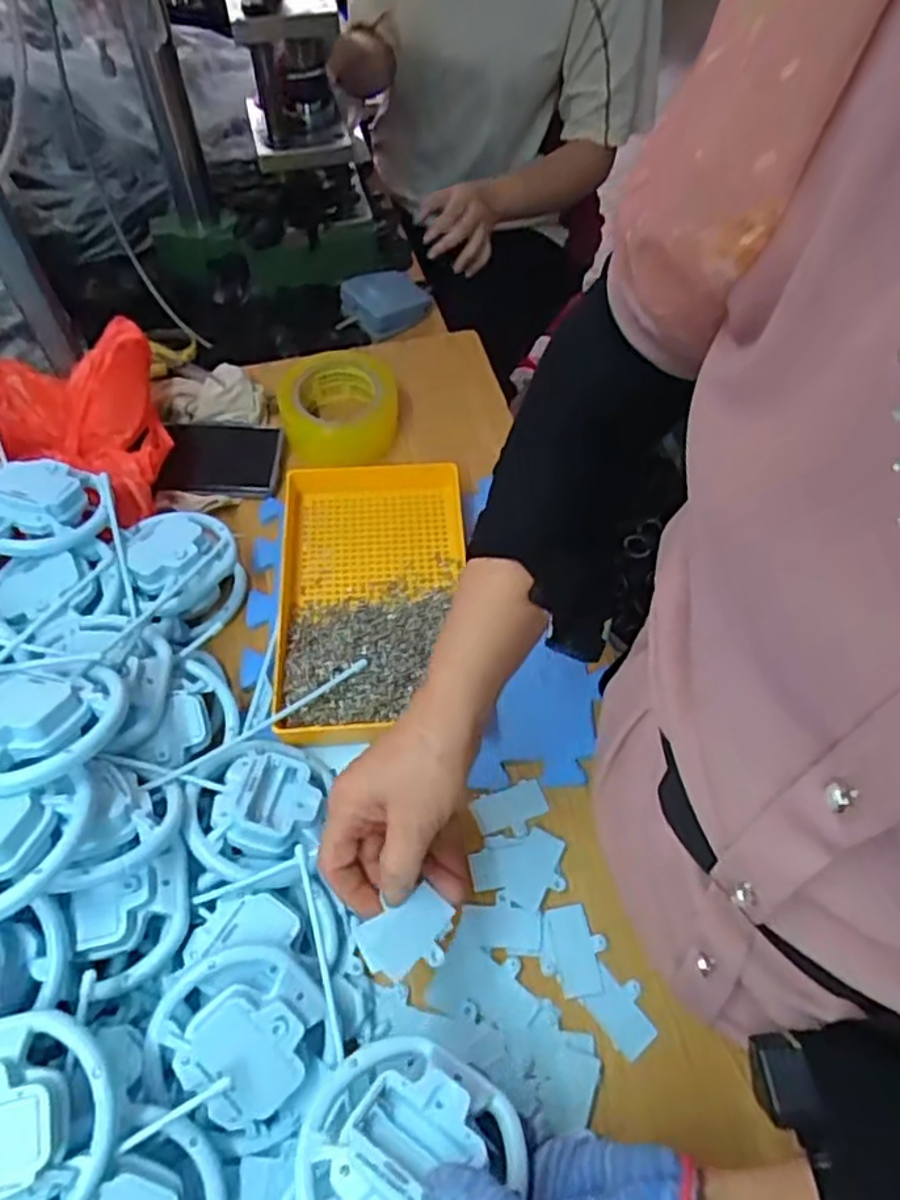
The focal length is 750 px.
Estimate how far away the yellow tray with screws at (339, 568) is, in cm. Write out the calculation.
Edges: (377, 465), (358, 742)
True span ≈ 22.0 cm
Apparent span = √((377 - 358)² + (742 - 465)²) = 278 px
Distance = focal length × true span / apparent span = 750 × 22.0 / 278 = 59.4 cm
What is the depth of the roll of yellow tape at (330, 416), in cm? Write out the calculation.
Edges: (277, 407), (400, 407)
True span ≈ 11.5 cm
Apparent span = 400 - 277 = 123 px
Distance = focal length × true span / apparent span = 750 × 11.5 / 123 = 70.1 cm
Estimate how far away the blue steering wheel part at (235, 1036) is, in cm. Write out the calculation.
Edges: (235, 948), (235, 1153)
True span ≈ 11.1 cm
Apparent span = 1153 - 948 = 205 px
Distance = focal length × true span / apparent span = 750 × 11.1 / 205 = 40.6 cm
